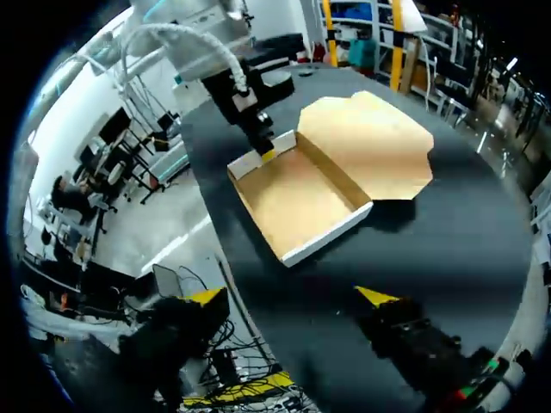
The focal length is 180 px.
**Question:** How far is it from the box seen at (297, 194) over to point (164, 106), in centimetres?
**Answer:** 312.1 cm

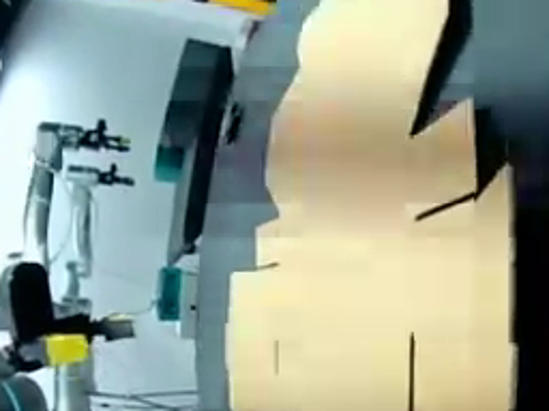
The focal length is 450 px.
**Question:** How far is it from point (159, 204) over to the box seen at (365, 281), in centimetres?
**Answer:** 311.3 cm

